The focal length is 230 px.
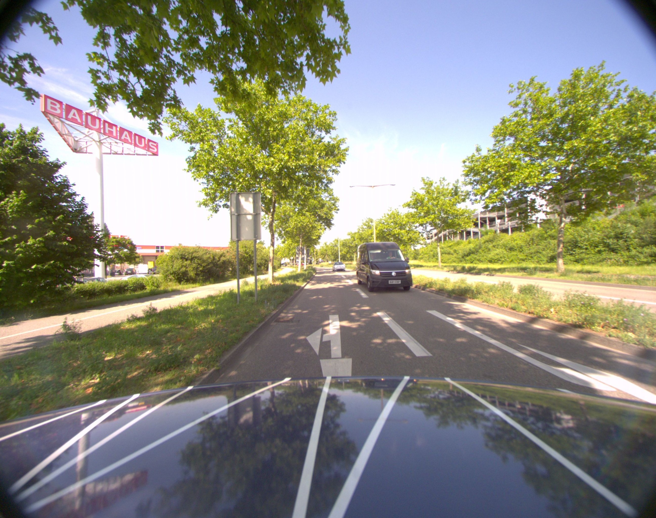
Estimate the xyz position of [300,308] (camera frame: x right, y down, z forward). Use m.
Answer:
(-1.04, 1.74, 8.45)

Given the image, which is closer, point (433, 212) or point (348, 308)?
point (348, 308)

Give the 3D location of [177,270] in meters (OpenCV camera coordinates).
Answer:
(-10.47, 0.64, 15.88)

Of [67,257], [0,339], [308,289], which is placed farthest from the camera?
[308,289]

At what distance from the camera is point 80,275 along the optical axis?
28.5 ft

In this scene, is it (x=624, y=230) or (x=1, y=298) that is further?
(x=624, y=230)

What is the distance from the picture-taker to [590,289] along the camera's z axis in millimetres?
10527

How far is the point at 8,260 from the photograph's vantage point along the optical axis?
7.19 meters

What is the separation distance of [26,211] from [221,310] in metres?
6.84

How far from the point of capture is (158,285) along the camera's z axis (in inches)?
593

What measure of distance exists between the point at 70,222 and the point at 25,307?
304cm

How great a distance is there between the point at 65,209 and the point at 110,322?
4.44 metres

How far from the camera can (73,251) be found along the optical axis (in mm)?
8916

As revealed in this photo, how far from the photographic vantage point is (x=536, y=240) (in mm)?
32162

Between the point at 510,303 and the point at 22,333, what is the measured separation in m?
13.5

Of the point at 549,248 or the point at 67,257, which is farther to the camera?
the point at 549,248

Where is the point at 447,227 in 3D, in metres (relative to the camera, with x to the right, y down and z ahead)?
(14.54, -4.19, 28.32)

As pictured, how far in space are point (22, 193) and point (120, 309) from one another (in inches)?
186

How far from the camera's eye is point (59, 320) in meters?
7.68

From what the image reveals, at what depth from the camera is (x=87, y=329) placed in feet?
20.9

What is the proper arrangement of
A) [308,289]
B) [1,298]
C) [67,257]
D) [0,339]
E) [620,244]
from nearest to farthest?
[0,339] < [1,298] < [67,257] < [308,289] < [620,244]

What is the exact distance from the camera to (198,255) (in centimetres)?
1824

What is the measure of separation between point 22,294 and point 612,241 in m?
39.3
